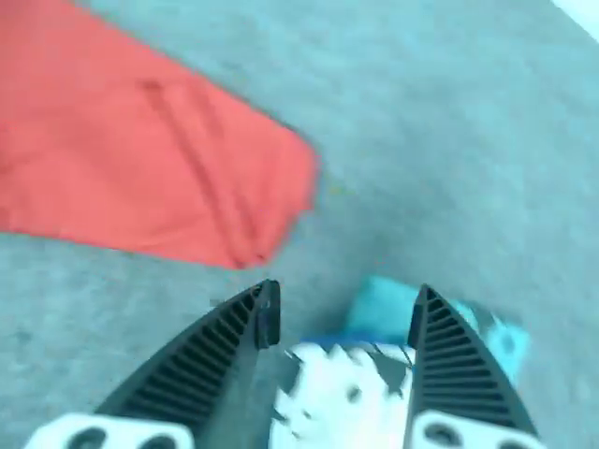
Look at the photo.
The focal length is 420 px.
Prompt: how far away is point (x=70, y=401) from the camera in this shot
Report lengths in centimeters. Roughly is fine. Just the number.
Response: 25

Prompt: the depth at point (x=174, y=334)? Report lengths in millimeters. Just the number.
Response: 267

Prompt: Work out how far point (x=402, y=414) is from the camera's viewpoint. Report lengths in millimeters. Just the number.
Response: 251

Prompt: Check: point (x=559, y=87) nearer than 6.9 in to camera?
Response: no

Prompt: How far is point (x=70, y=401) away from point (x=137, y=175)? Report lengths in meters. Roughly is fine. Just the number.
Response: 0.14

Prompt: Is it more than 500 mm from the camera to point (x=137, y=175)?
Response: no

